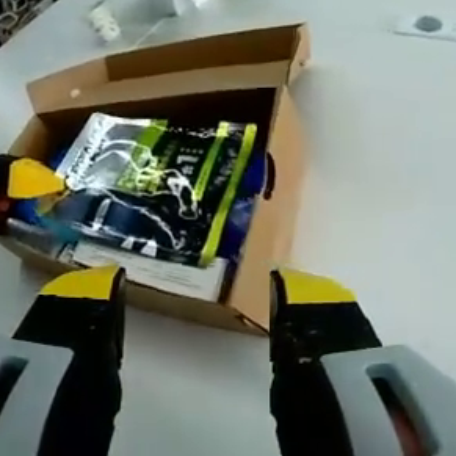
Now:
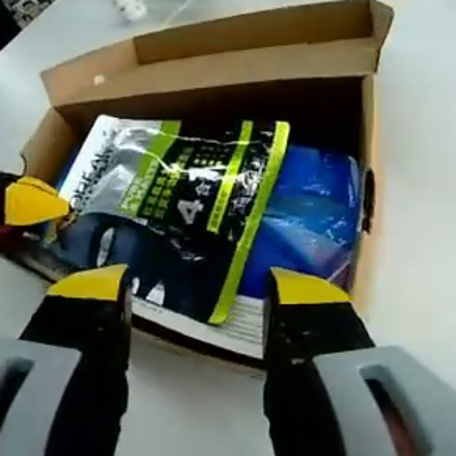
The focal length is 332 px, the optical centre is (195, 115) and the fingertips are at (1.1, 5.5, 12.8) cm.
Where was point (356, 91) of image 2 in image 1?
[271, 99]
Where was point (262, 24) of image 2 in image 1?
[208, 47]
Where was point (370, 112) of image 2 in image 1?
[276, 115]
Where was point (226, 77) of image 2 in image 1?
[180, 89]
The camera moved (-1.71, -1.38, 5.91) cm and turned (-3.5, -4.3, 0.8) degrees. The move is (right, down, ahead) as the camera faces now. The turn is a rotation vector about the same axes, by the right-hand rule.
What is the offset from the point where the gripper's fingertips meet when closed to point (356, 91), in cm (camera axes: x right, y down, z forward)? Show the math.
Match in image 1: (271, 99)
Lens distortion: too large to triangulate
Depth by eye ≈ 17.2 cm
Right of the camera ≈ 9.1 cm
Down from the camera ≈ -1.3 cm
Offset = (right, down, depth) − fingertips = (9.1, -1.3, 17.2) − (1.1, 5.5, 12.8) = (8.0, -6.8, 4.4) cm
Would closing now pinch that exact spot? no
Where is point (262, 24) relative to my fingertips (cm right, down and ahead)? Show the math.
Match in image 1: (208, 47)
Lens distortion: too large to triangulate
Depth by eye ≈ 34.0 cm
Right of the camera ≈ 7.1 cm
Down from the camera ≈ -9.7 cm
Offset = (right, down, depth) − fingertips = (7.1, -9.7, 34.0) − (1.1, 5.5, 12.8) = (6.0, -15.2, 21.2) cm
Would closing now pinch that exact spot? no
